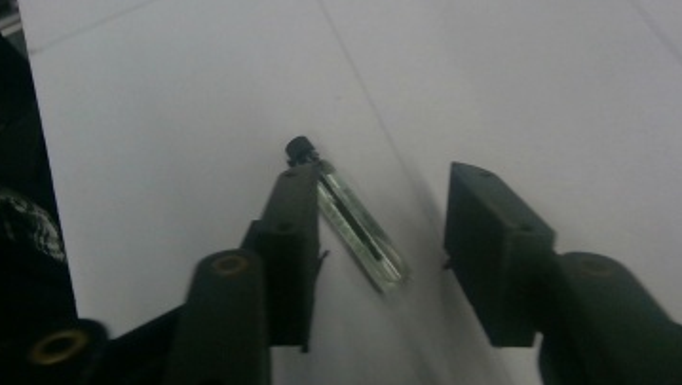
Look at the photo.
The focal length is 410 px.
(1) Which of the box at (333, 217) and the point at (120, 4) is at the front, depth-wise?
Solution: Not in the image.
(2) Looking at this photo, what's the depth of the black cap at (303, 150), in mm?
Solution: 124 mm.
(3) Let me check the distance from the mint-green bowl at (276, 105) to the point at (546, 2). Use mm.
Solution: Mint-green bowl not found.
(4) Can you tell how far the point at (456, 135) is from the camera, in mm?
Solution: 127 mm.
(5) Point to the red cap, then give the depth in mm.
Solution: Not found.
